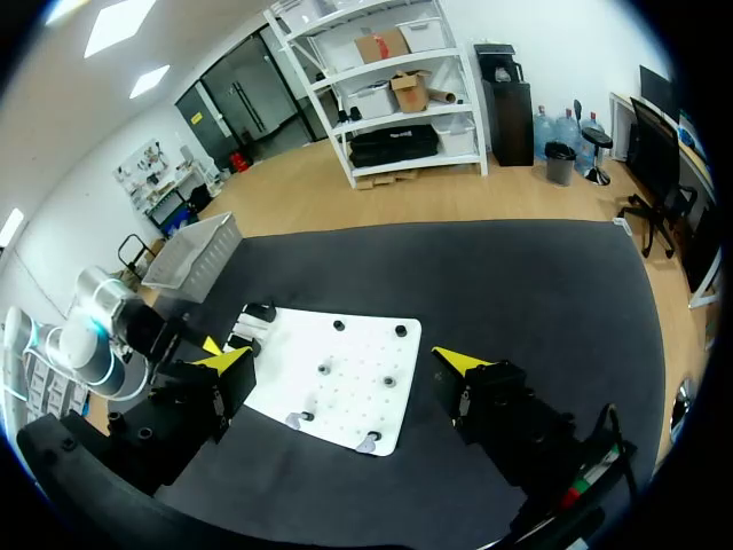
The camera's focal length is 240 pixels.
Would you say the surface at <464, 125> or the surface at <242, 283> is farther from the camera?

The surface at <464, 125>

If I'm looking through this camera, how far away is the surface at <314, 470> (m)?

0.19 m

How far into the scene is the surface at <409, 364>, counting from the camera (m)?

0.24 m

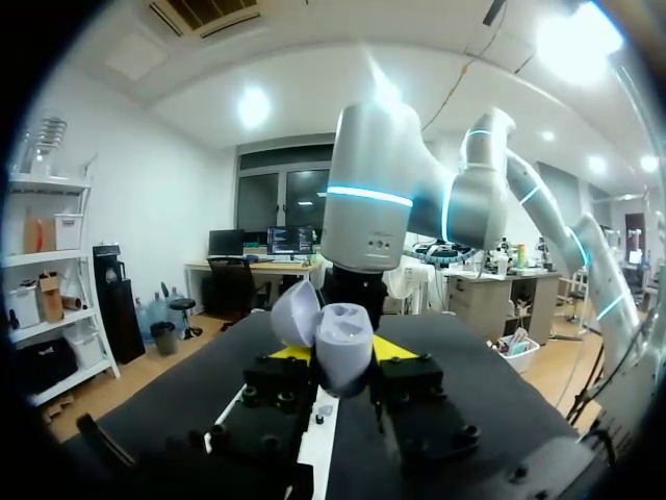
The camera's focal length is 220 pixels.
Would you say the surface at <463, 316> or the surface at <232, 119> is farther from the camera?

The surface at <232, 119>

If I'm looking through this camera, how far away is the surface at <415, 275> (m)?

1.16 m

How far into the scene is the surface at <322, 282>, counting from the camera (m)?

2.81 m

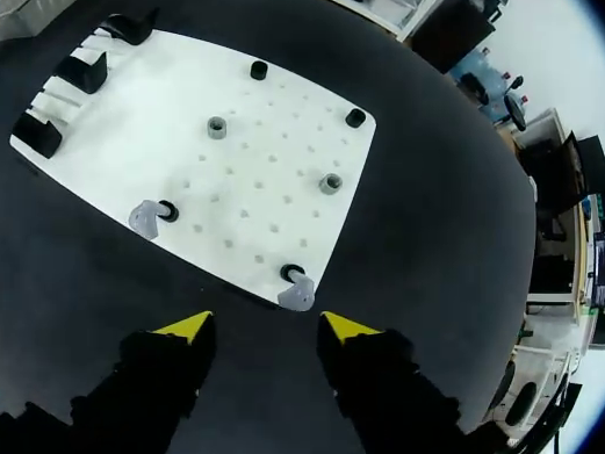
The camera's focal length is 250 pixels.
Would you say the surface at <413, 62> or the surface at <151, 146> is farther from the camera?

The surface at <413, 62>

If I'm looking through this camera, how far away is the surface at <135, 316> (m)?

0.12 m

How far into the scene is the surface at <134, 84>, counting from the camera (m)?

0.13 m

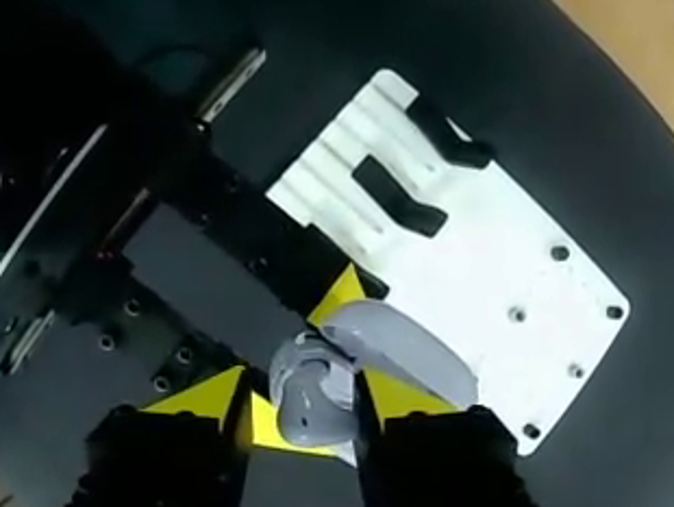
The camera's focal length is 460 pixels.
Would you say the surface at <379, 421> or the surface at <581, 203> is farther from the camera?

The surface at <581, 203>

If I'm looking through this camera, how far away is the surface at <94, 392> (m)?

0.31 m

How far into the scene is the surface at <394, 323>, counting from the camera (m)?

0.11 m

